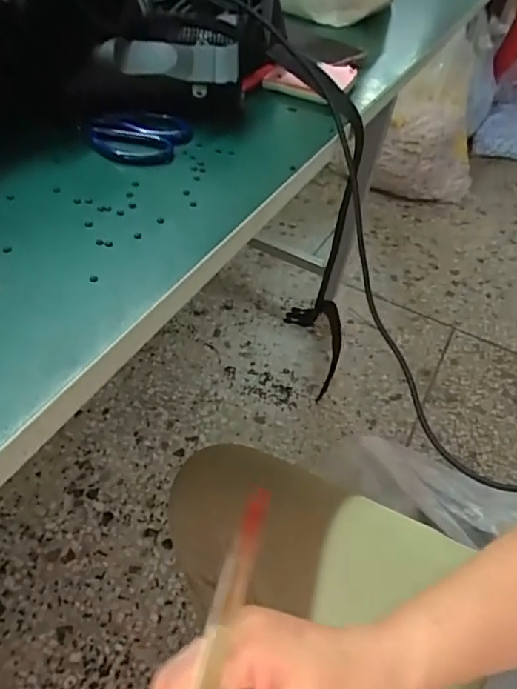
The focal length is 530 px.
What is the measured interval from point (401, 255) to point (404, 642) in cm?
144.8

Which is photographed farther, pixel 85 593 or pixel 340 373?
pixel 340 373

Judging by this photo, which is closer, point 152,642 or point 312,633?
point 312,633

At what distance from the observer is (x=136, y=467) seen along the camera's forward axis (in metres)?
1.017

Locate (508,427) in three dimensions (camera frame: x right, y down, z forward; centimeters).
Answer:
(56.3, 18.8, 118.9)

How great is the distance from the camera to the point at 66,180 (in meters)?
0.351

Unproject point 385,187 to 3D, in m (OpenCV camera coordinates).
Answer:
(0.417, -0.517, 1.735)

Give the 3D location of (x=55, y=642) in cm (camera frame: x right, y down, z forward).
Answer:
(-30.6, 45.1, 79.8)

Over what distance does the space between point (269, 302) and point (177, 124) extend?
0.982m

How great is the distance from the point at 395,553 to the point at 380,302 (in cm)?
107.2

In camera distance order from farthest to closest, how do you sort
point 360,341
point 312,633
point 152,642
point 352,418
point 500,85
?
point 500,85
point 360,341
point 352,418
point 152,642
point 312,633

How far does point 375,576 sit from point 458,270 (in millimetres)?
1313

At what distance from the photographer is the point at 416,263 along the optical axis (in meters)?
1.575

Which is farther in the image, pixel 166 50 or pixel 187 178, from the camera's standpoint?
pixel 166 50

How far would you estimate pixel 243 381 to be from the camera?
1197mm

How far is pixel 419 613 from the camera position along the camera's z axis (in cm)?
26.6

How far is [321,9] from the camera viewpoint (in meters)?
0.673

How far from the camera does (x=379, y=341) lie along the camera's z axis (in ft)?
4.330

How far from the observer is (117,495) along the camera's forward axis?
3.196 ft

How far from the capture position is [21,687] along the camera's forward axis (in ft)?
2.472

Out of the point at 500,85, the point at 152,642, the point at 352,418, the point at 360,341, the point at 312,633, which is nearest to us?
the point at 312,633

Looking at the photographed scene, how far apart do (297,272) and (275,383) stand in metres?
0.385

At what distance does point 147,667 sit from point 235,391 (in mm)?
555
